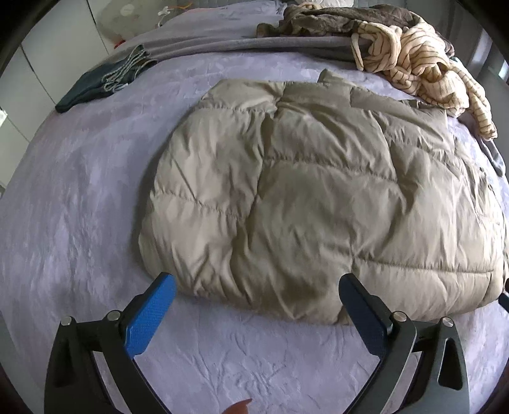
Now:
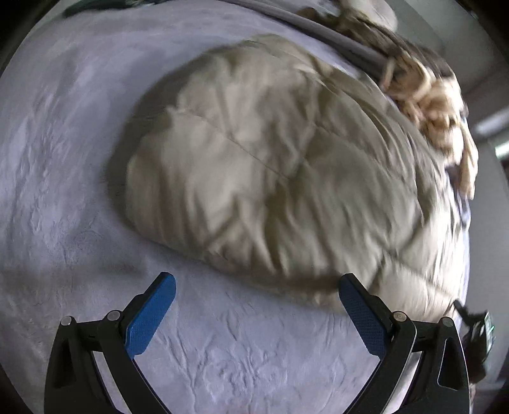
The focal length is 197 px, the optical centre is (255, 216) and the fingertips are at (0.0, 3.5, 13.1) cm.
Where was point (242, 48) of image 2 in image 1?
[192, 114]
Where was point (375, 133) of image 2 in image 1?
[324, 139]
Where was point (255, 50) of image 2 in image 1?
[203, 111]
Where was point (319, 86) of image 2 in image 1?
[263, 116]
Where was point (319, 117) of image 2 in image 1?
[263, 150]
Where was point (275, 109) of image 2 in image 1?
[228, 160]
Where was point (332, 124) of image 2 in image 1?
[277, 152]
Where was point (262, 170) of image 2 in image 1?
[226, 219]
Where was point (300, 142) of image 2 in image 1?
[252, 182]
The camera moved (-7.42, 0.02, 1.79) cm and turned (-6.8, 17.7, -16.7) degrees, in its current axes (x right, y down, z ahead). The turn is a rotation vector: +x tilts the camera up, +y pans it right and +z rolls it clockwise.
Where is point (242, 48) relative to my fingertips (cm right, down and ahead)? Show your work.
In image 1: (192, 114)
Lens distortion: significant, but it mostly cancels in the depth
With the camera's turn undone = (192, 114) rotated by (6.8, -17.7, 16.7) degrees = (153, 37)
Shift in x = 153 - 242 = -89 px
Pixels from centre = 153 - 255 = -102 px
Depth = (focal length * move right - pixels from centre * move ahead) / shift = (197 * (-7.42) - (-102) * 1.79) / (-89) = (-1461.74 - (-182.58)) / (-89) = -1279.16 / (-89) = 14.4 cm
Right of the camera: about -1.3 cm
Down from the camera: about -17.0 cm
Offset = (right, down, depth) - fingertips = (-1.3, -17.0, 14.4) - (0.0, 3.5, 13.1) = (-1.3, -20.5, 1.3) cm
Is that point where the fingertips would close? no
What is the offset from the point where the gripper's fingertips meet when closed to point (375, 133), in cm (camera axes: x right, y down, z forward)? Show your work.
In image 1: (324, 139)
Lens distortion: too large to triangulate
Estimated depth: about 13.7 cm
Right of the camera: about 10.4 cm
Down from the camera: about -7.2 cm
Offset = (right, down, depth) - fingertips = (10.4, -7.2, 13.7) - (0.0, 3.5, 13.1) = (10.4, -10.7, 0.6) cm
Is that point where the fingertips would close? no
